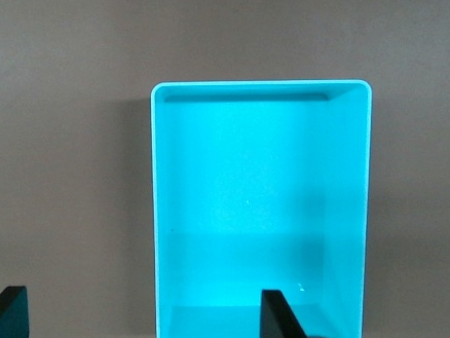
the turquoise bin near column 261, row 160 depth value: 54.0cm
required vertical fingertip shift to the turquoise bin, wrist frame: 0.5cm up
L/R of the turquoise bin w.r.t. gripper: Right
